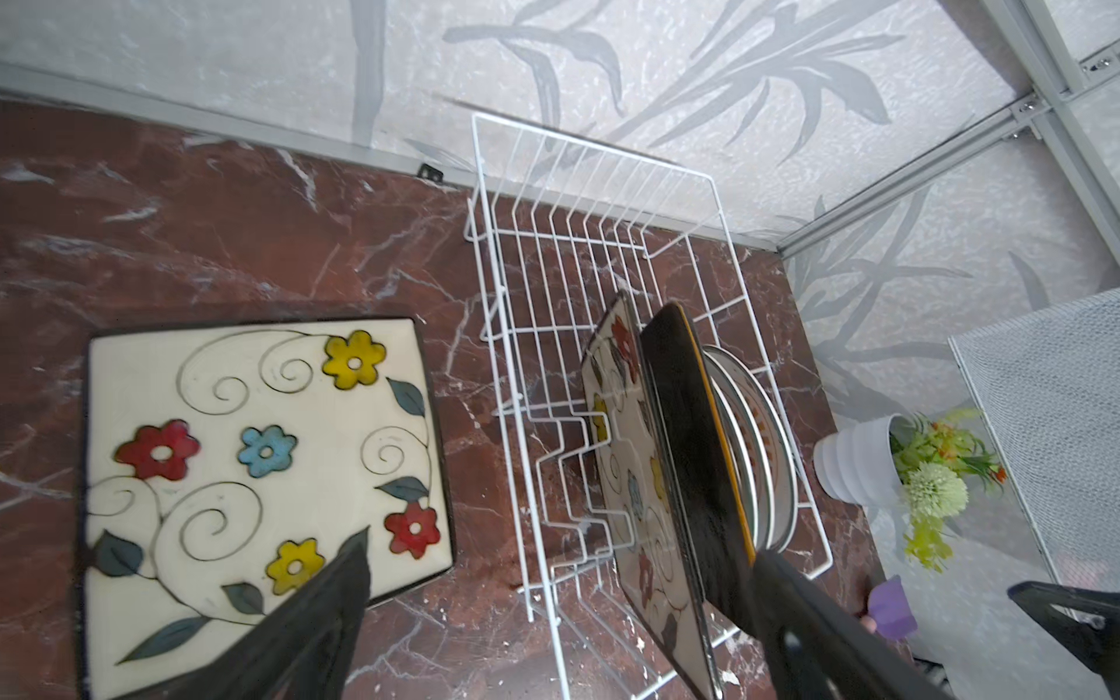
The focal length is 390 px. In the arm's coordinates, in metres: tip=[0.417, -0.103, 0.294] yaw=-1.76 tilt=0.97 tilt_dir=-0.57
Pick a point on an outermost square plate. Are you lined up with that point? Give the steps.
Outermost square plate: pixel (655, 557)
Going straight down, the gripper lands at: (390, 546)
Error right in the image: about 0.162 m
Error up in the image: about -0.009 m
Image right, in the arm's axes = (cos(yaw), sin(yaw)) = (cos(-1.76), sin(-1.76)) = (-0.188, -0.982)
Image up, in the arm's axes = (-sin(yaw), cos(yaw)) = (0.982, -0.188)
Move = error right * image right + error up * image up = 0.162 * (-0.188, -0.982) + (-0.009) * (0.982, -0.188) = (-0.039, -0.157) m
Goal = tip + move = (0.417, -0.103) + (-0.039, -0.157) = (0.378, -0.260) m
Distance to move = sqrt((-0.039)^2 + (-0.157)^2) = 0.162 m
Lined up (within 0.02 m)? 0.162 >= 0.02, so no
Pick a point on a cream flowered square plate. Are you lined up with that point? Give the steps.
Cream flowered square plate: pixel (262, 436)
Going straight down, the gripper lands at: (390, 546)
Error right in the image: about -0.099 m
Error up in the image: about 0.072 m
Image right, in the arm's axes = (cos(yaw), sin(yaw)) = (cos(-1.76), sin(-1.76)) = (-0.188, -0.982)
Image up, in the arm's axes = (-sin(yaw), cos(yaw)) = (0.982, -0.188)
Move = error right * image right + error up * image up = -0.099 * (-0.188, -0.982) + 0.072 * (0.982, -0.188) = (0.089, 0.084) m
Goal = tip + move = (0.417, -0.103) + (0.089, 0.084) = (0.506, -0.019) m
Distance to move = sqrt(0.089^2 + 0.084^2) = 0.122 m
Lined up (within 0.02 m)? 0.122 >= 0.02, so no
